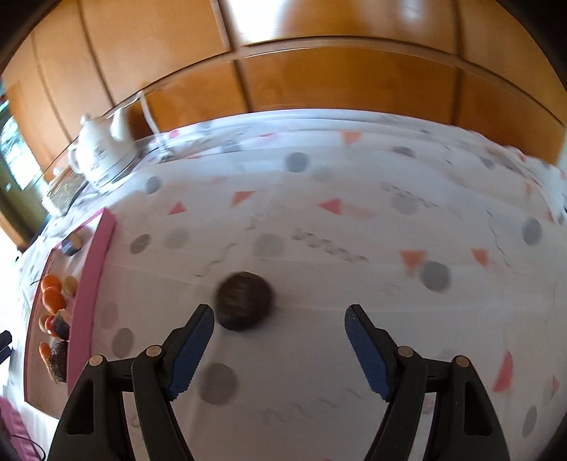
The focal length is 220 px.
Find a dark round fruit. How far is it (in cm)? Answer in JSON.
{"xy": [245, 300], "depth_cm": 14.0}
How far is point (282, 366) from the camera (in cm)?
12.8
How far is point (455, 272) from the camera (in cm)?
14.0
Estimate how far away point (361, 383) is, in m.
0.112
